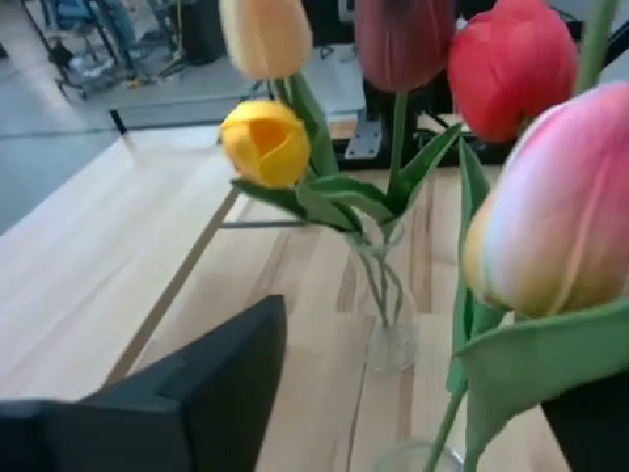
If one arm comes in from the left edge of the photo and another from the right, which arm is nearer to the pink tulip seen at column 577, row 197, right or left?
right
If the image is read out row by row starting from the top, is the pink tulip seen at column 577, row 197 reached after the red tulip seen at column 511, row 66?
yes
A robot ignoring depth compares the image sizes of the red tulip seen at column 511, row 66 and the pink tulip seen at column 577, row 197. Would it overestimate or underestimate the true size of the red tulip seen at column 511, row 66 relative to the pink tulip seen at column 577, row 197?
underestimate
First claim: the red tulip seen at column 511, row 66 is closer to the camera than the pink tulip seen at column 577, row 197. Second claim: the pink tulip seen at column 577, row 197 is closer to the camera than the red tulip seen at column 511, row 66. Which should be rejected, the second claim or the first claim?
the first claim
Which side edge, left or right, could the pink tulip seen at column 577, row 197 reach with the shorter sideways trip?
right
